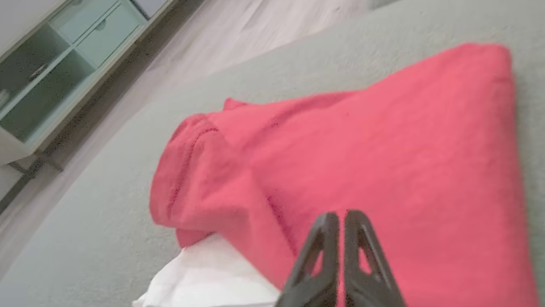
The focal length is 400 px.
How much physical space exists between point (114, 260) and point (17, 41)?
2.05 meters

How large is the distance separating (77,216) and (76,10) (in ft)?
6.76

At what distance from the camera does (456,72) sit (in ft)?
0.64

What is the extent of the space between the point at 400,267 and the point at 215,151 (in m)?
0.12

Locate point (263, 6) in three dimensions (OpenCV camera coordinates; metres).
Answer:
(-0.035, -0.721, 2.060)

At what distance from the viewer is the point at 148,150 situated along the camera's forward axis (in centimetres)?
46.1

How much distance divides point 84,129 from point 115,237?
7.042 feet

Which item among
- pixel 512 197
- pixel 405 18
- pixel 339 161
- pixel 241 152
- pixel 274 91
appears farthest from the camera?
pixel 274 91

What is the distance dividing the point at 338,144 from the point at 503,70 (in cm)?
9.0

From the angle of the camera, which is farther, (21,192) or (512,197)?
(21,192)

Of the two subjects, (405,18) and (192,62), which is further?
(192,62)

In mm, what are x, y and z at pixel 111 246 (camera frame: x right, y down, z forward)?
(-136, 80, 357)

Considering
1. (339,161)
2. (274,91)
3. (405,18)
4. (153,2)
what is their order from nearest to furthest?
1. (339,161)
2. (405,18)
3. (274,91)
4. (153,2)

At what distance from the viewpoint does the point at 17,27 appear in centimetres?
234.9

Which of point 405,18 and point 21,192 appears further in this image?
point 21,192

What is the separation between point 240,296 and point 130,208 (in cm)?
22.3

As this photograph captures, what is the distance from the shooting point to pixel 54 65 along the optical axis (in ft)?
6.92

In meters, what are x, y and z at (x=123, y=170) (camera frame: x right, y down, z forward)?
(-0.163, 0.020, 0.470)

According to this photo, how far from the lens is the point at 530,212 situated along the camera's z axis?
14.9 cm

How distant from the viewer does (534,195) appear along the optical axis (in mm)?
152

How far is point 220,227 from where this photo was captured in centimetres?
20.7

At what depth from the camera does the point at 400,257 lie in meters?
0.14

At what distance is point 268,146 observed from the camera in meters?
0.24
